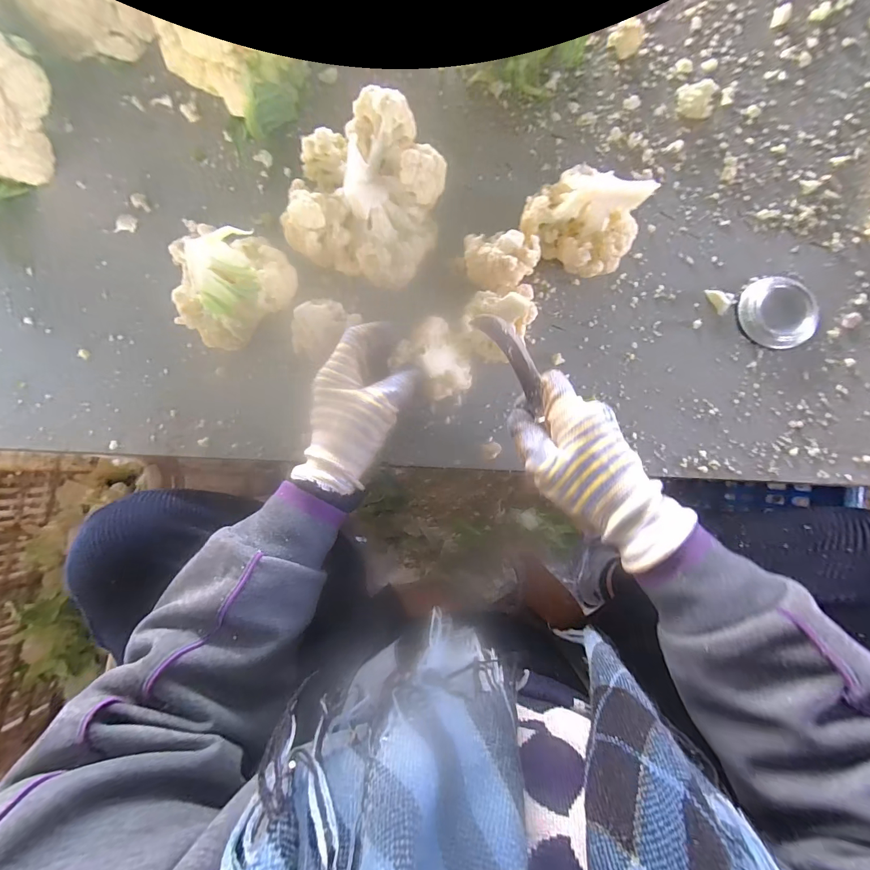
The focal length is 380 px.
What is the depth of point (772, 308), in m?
0.324
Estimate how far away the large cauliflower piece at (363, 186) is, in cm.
32.7
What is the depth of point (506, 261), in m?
0.317
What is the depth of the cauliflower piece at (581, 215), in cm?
32.1
